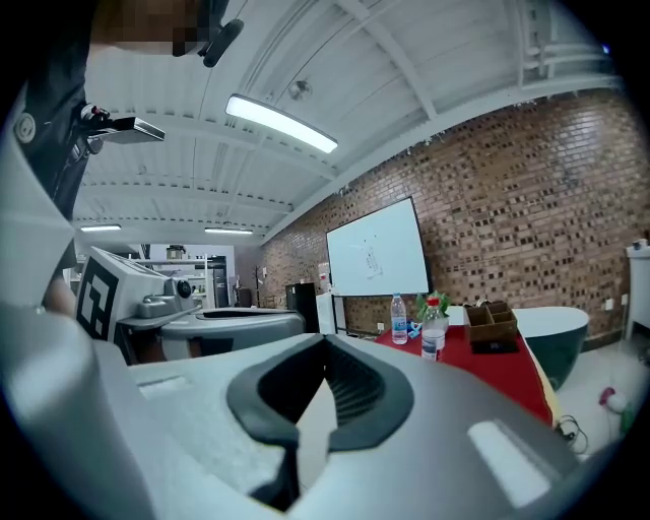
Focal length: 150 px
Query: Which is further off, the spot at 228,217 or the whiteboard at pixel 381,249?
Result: the spot at 228,217
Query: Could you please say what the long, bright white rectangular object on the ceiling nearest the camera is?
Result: A ceiling light
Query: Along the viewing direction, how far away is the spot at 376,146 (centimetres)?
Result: approx. 203 centimetres
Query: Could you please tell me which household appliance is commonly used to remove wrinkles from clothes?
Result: An iron
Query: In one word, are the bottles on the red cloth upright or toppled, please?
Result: Upright
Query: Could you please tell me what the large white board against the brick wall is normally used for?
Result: Writing and drawing with markers
